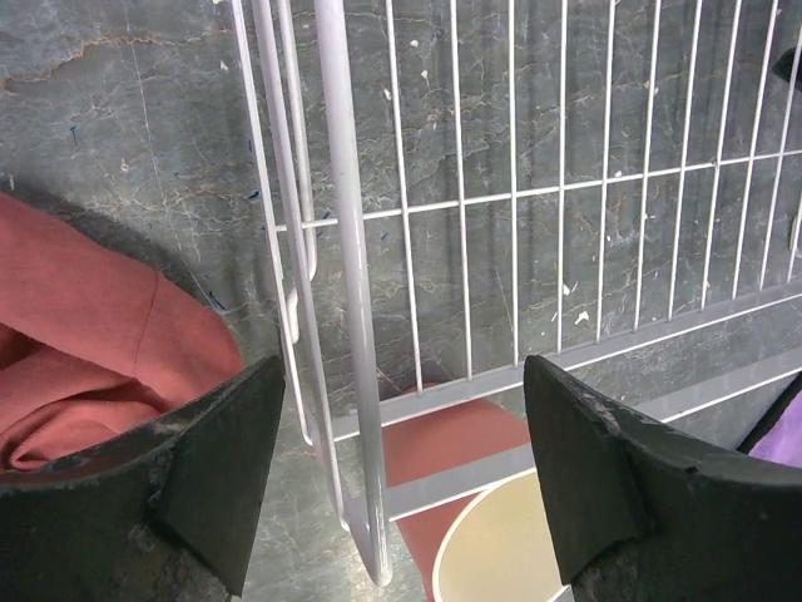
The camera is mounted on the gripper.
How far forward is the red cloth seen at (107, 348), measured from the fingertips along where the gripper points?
approximately 0.017 metres
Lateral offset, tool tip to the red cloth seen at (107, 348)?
left by 0.105 metres
